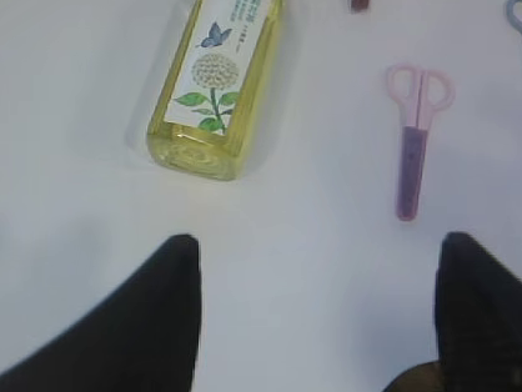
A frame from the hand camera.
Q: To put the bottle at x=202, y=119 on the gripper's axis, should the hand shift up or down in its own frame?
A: Down
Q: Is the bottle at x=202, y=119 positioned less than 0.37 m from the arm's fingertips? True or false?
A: True
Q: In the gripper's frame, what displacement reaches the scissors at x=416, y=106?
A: 7.8 cm to the right, 8.9 cm down and 33.5 cm forward
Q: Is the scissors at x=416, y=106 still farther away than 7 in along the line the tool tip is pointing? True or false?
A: True
